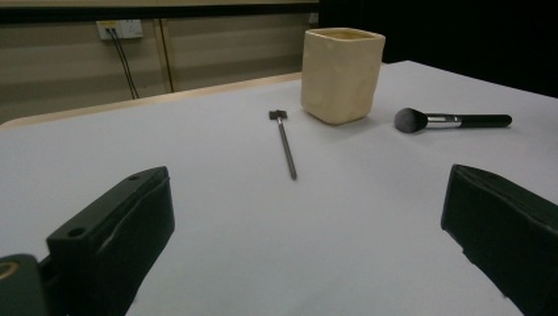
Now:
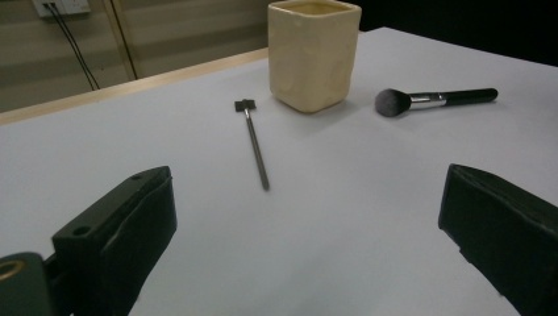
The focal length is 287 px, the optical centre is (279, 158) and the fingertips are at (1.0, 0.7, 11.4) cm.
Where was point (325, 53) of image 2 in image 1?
[352, 72]
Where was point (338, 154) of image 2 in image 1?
[358, 159]
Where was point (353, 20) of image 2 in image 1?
[377, 46]
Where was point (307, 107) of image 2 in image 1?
[333, 119]
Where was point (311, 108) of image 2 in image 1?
[336, 120]
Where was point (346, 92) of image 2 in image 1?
[368, 110]
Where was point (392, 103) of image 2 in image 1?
[410, 120]
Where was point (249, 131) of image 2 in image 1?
[280, 134]
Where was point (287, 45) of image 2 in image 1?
[319, 64]
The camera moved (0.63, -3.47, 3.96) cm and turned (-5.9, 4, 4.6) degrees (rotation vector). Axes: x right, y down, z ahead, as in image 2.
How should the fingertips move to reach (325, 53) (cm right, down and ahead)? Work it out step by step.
Same point in image 1: (352, 72)
Lens distortion: small
Corrected for the turn = (352, 72) rotated by (5.9, -4, -4.6) degrees = (325, 35)
Disparity in y = 35 - 53 = -18 px
Pixels from centre = 35 - 158 = -123 px
Depth = (focal length * move down - pixels from centre * move ahead) / disparity = (287 * (-3.47) - (-123) * 3.96) / (-18) = (-995.89 - (-487.08)) / (-18) = -508.81 / (-18) = 28.3 cm
Right of the camera = (x - centre x) * depth / focal length = (325 - 279) * 28.3 / 287 = 4.5 cm
Down from the camera = (y - centre y) * depth / focal length = (53 - 158) * 28.3 / 287 = -10.4 cm
Offset = (right, down, depth) - fingertips = (4.5, -10.4, 28.3) - (1.0, 0.7, 11.4) = (3.5, -11.1, 16.9) cm
Would the fingertips close on that exact spot? no
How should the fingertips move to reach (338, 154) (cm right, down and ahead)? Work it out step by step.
Same point in image 1: (358, 159)
Lens distortion: small
Corrected for the turn = (358, 159) rotated by (5.9, -4, -4.6) degrees = (336, 124)
Disparity in y = 124 - 154 = -30 px
Pixels from centre = 124 - 158 = -34 px
Depth = (focal length * move down - pixels from centre * move ahead) / disparity = (287 * (-3.47) - (-34) * 3.96) / (-30) = (-995.89 - (-134.64)) / (-30) = -861.25 / (-30) = 28.7 cm
Right of the camera = (x - centre x) * depth / focal length = (338 - 279) * 28.7 / 287 = 5.9 cm
Down from the camera = (y - centre y) * depth / focal length = (154 - 158) * 28.7 / 287 = -0.4 cm
Offset = (right, down, depth) - fingertips = (5.9, -0.4, 28.7) - (1.0, 0.7, 11.4) = (4.9, -1.1, 17.3) cm
Would the fingertips close on that exact spot? no
